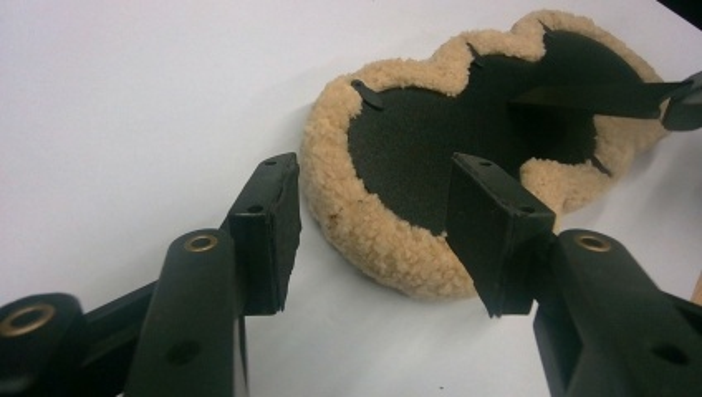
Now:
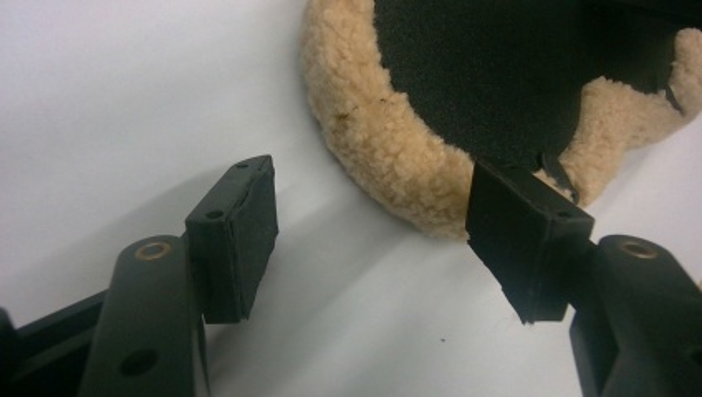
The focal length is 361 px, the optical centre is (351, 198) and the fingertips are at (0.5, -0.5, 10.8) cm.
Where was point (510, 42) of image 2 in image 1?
[454, 144]
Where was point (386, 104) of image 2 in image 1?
[362, 203]
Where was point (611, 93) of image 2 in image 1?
[542, 169]
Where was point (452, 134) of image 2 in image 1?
[416, 218]
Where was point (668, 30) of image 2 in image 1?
[586, 115]
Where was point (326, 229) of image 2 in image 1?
[332, 302]
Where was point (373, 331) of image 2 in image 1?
[379, 384]
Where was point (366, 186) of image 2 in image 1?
[358, 264]
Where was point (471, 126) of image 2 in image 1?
[431, 210]
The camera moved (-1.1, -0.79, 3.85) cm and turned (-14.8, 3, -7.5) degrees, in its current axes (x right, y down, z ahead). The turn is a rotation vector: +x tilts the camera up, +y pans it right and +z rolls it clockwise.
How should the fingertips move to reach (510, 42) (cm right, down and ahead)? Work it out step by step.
In image 1: (454, 144)
Lens distortion: small
Without the rotation = (454, 144) rotated by (14.8, -3, 7.5) degrees = (453, 58)
Disparity in x = 453 − 510 = -57 px
Pixels from centre = 453 − 351 = 102 px
Depth = (focal length × move right − pixels from centre × move ahead) / disparity = (361 × (-1.1) − 102 × 3.85) / (-57) = (-397.1 − 392.7) / (-57) = -789.8 / (-57) = 13.9 cm
Right of the camera = (x − centre x) × depth / focal length = (510 − 351) × 13.9 / 361 = 6.1 cm
Down from the camera = (y − centre y) × depth / focal length = (42 − 198) × 13.9 / 361 = -6.0 cm
Offset = (right, down, depth) − fingertips = (6.1, -6.0, 13.9) − (0.5, -0.5, 10.8) = (5.6, -5.5, 3.1) cm
Between the fingers? no
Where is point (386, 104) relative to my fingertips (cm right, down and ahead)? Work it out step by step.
In image 1: (362, 203)
Lens distortion: small
Without the rotation = (362, 203) rotated by (14.8, -3, 7.5) degrees = (349, 108)
Disparity in x = 349 − 386 = -37 px
Pixels from centre = 349 − 351 = -2 px
Depth = (focal length × move right − pixels from centre × move ahead) / disparity = (361 × (-1.1) − (-2) × 3.85) / (-37) = (-397.1 − (-7.7)) / (-37) = -389.4 / (-37) = 10.5 cm
Right of the camera = (x − centre x) × depth / focal length = (386 − 351) × 10.5 / 361 = 1.0 cm
Down from the camera = (y − centre y) × depth / focal length = (104 − 198) × 10.5 / 361 = -2.7 cm
Offset = (right, down, depth) − fingertips = (1.0, -2.7, 10.5) − (0.5, -0.5, 10.8) = (0.5, -2.2, -0.3) cm
Between the fingers? no
